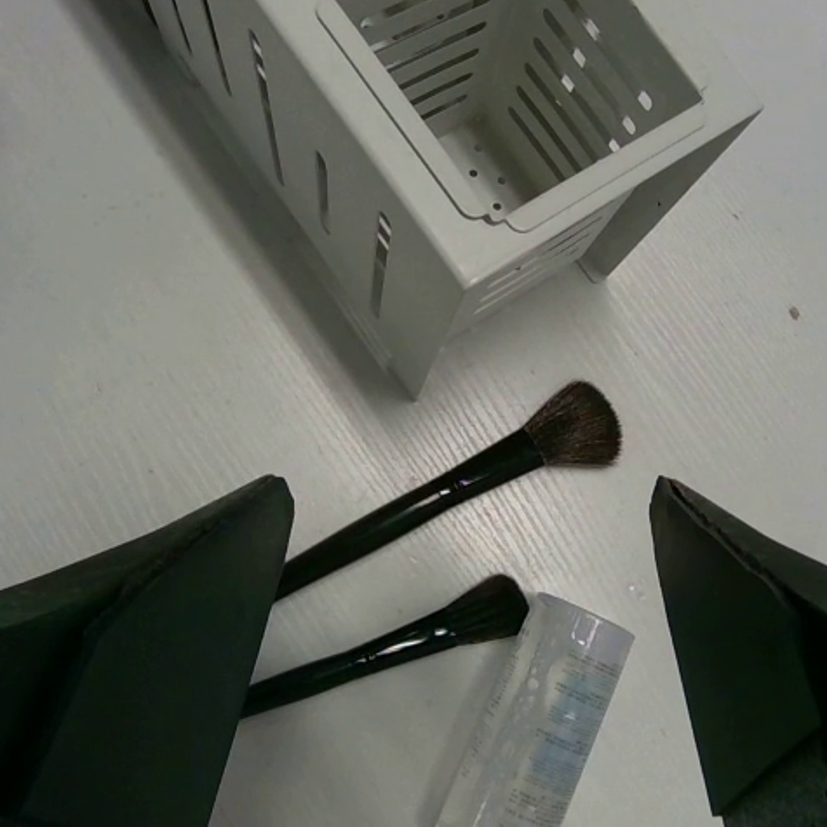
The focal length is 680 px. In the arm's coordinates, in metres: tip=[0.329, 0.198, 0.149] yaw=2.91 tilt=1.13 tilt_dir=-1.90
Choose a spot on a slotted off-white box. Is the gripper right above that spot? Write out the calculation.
Slotted off-white box: at (460, 143)
Spot straight below the gripper: (415, 533)
Offset right in the image ~ 0.010 m
Offset up in the image ~ 0.162 m
Image right, in the arm's axes = (cos(yaw), sin(yaw)) = (cos(2.91), sin(2.91)) = (-0.973, 0.230)
Image up, in the arm's axes = (-sin(yaw), cos(yaw)) = (-0.230, -0.973)
Move = offset right * image right + offset up * image up = 0.010 * (-0.973, 0.230) + 0.162 * (-0.230, -0.973) = (-0.047, -0.155) m
Goal = tip + move = (0.329, 0.198) + (-0.047, -0.155) = (0.282, 0.043) m
Distance to move = sqrt((-0.047)**2 + (-0.155)**2) = 0.162 m
Lined up (within 0.02 m)? 0.162 >= 0.02, so no
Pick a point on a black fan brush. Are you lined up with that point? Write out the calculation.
Black fan brush: at (573, 430)
Spot straight below the gripper: (415, 533)
Offset right in the image ~ 0.064 m
Offset up in the image ~ 0.044 m
Image right, in the arm's axes = (cos(yaw), sin(yaw)) = (cos(2.91), sin(2.91)) = (-0.973, 0.230)
Image up, in the arm's axes = (-sin(yaw), cos(yaw)) = (-0.230, -0.973)
Move = offset right * image right + offset up * image up = 0.064 * (-0.973, 0.230) + 0.044 * (-0.230, -0.973) = (-0.072, -0.028) m
Goal = tip + move = (0.329, 0.198) + (-0.072, -0.028) = (0.257, 0.170) m
Distance to move = sqrt((-0.072)**2 + (-0.028)**2) = 0.077 m
Lined up (within 0.02 m)? 0.077 >= 0.02, so no
